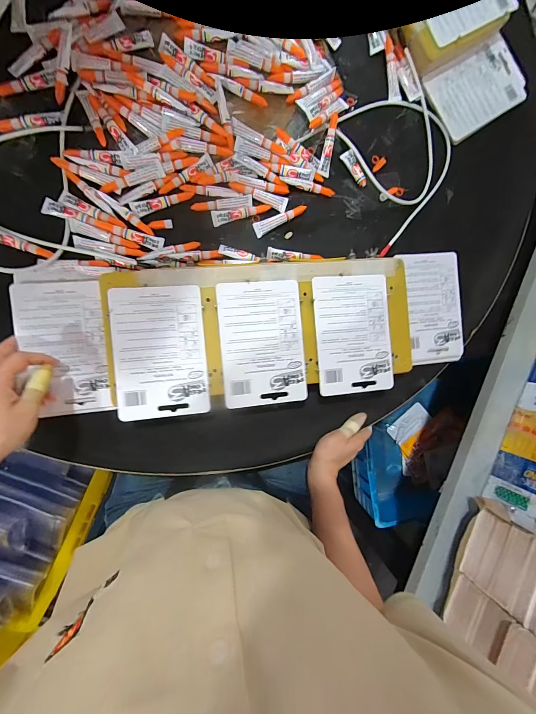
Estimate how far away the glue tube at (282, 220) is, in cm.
44.0
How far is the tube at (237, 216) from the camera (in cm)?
42.8
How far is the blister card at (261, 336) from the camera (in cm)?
40.4
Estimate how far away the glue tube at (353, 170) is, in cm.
45.9
